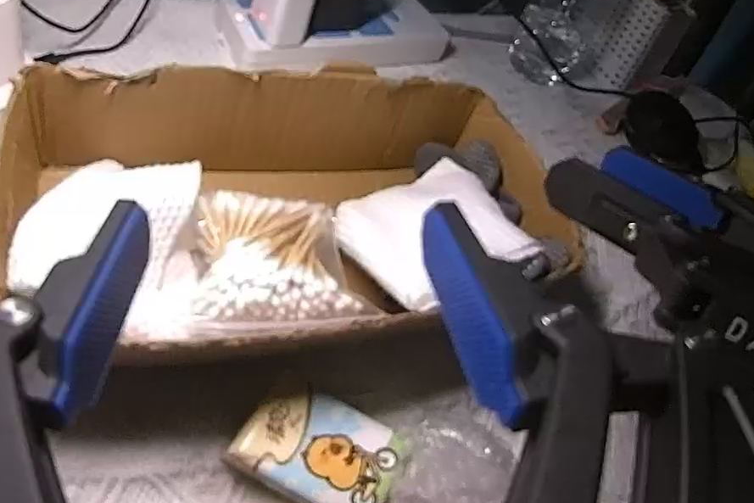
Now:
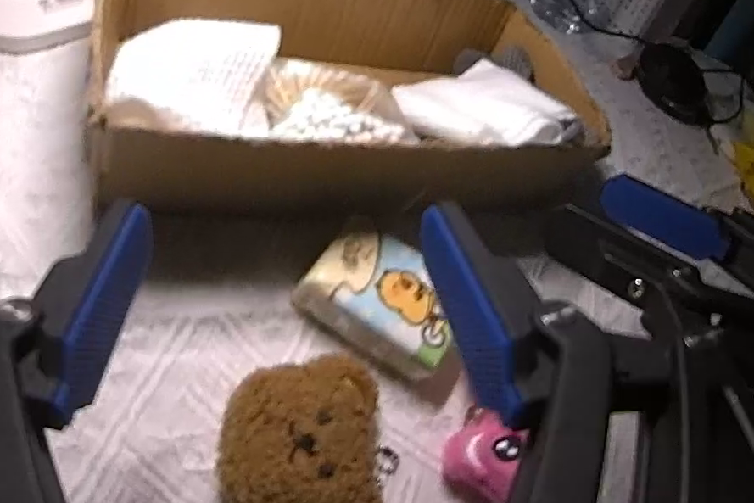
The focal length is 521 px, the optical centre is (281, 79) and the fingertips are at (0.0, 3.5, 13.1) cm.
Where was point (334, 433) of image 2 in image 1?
out of view
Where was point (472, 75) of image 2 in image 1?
[430, 183]
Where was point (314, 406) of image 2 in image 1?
out of view
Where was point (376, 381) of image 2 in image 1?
out of view
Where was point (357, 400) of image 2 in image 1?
out of view
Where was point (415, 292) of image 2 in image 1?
[345, 456]
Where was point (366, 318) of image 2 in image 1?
[292, 486]
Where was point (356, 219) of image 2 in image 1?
[286, 377]
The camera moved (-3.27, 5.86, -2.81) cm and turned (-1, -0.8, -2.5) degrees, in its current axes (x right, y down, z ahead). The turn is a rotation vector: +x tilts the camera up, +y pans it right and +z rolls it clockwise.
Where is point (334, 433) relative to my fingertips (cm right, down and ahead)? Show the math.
In image 1: out of view, so can't triangulate
Depth by eye ≈ 13.7 cm
Right of the camera ≈ 1.7 cm
Down from the camera ≈ 11.2 cm
Offset = (right, down, depth) - fingertips = (1.7, 11.2, 13.7) - (0.0, 3.5, 13.1) = (1.7, 7.7, 0.6) cm
Between the fingers? no
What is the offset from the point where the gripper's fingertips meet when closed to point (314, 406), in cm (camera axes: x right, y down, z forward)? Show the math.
In image 1: out of view, so can't triangulate
Depth by eye ≈ 14.3 cm
Right of the camera ≈ 1.1 cm
Down from the camera ≈ 10.5 cm
Offset = (right, down, depth) - fingertips = (1.1, 10.5, 14.3) - (0.0, 3.5, 13.1) = (1.1, 7.0, 1.2) cm
Between the fingers? no
